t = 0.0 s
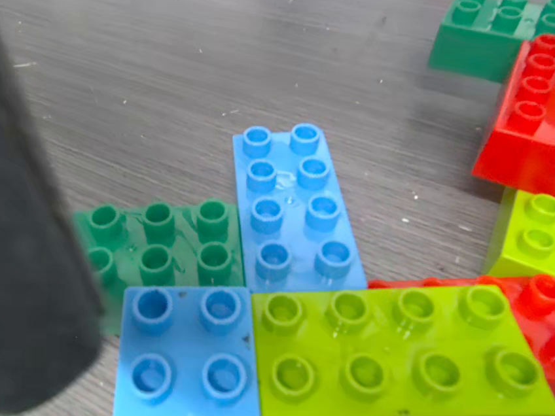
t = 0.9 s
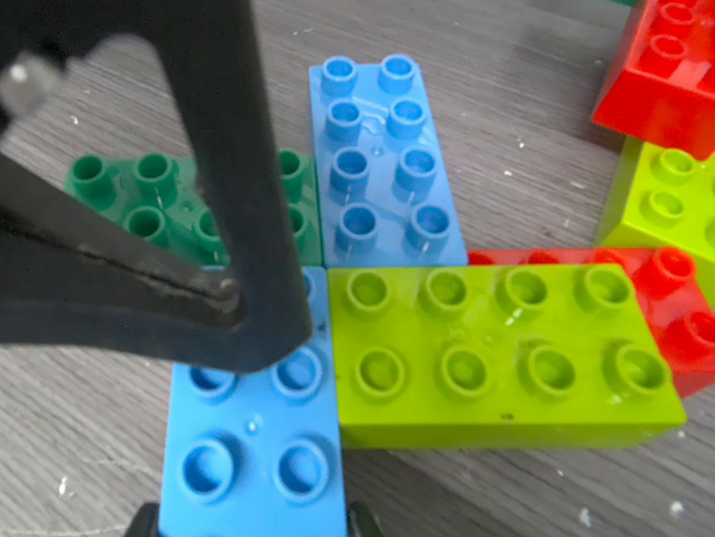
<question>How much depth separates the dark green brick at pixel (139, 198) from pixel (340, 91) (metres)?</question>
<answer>0.031 metres.</answer>
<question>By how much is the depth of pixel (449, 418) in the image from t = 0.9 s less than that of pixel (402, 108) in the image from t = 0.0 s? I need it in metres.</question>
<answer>0.141 metres.</answer>
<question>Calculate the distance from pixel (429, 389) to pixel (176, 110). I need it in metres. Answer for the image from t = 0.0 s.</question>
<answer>0.181 metres.</answer>
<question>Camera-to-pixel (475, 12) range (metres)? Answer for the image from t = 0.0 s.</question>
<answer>0.229 metres.</answer>
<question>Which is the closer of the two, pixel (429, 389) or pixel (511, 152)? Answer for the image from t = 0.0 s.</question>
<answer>Pixel (429, 389).</answer>
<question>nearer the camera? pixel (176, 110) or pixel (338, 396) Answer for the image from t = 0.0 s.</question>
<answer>Pixel (338, 396).</answer>
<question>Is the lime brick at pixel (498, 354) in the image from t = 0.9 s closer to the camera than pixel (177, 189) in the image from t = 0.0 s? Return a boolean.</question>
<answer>True</answer>
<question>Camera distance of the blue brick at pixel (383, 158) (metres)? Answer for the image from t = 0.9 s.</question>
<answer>0.138 metres.</answer>
